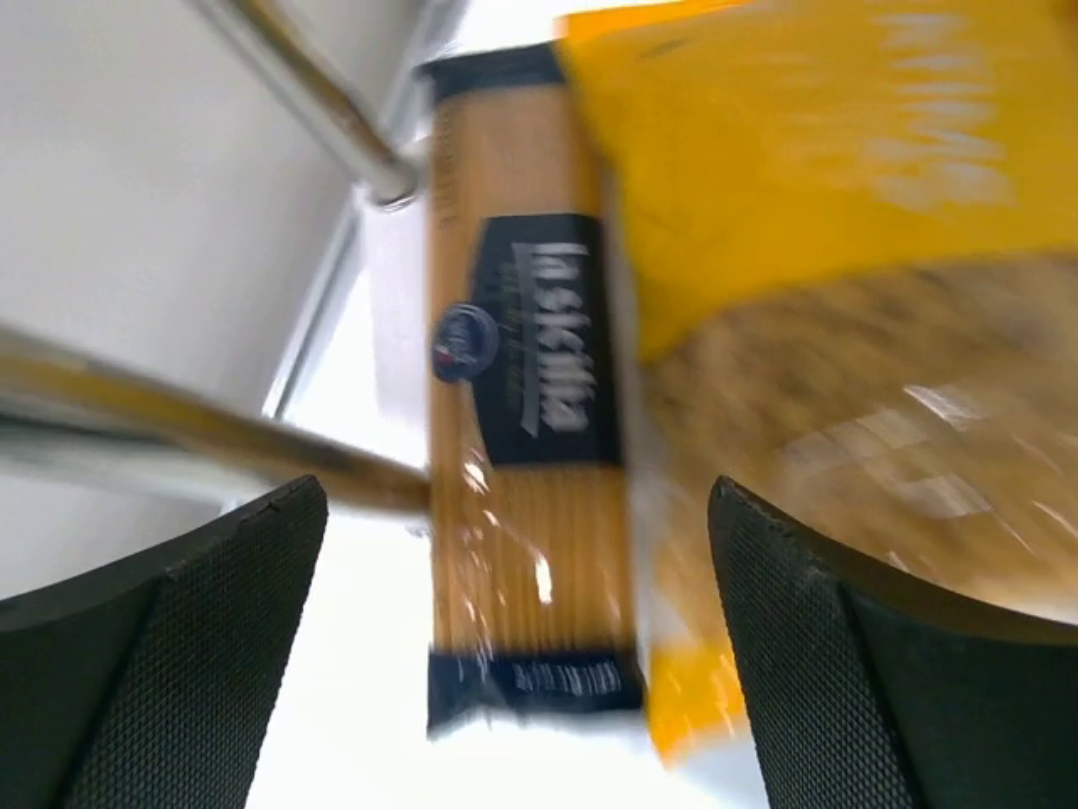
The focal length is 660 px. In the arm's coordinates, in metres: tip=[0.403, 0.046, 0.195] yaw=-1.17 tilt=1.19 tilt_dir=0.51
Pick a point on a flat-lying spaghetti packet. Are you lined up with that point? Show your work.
Flat-lying spaghetti packet: at (533, 590)
Where the gripper would land if it went straight down: (582, 528)
Offset right in the image ~ -0.017 m
Offset up in the image ~ -0.020 m
Image right, in the arm's axes = (cos(yaw), sin(yaw)) = (cos(-1.17), sin(-1.17)) = (0.390, -0.921)
Image up, in the arm's axes = (-sin(yaw), cos(yaw)) = (0.921, 0.390)
Move = offset right * image right + offset up * image up = -0.017 * (0.390, -0.921) + (-0.020) * (0.921, 0.390) = (-0.025, 0.008) m
Goal = tip + move = (0.403, 0.046) + (-0.025, 0.008) = (0.378, 0.054) m
Length of the move = sqrt((-0.025)**2 + 0.008**2) = 0.026 m
Lined up (within 0.02 m)? 0.026 >= 0.02, so no
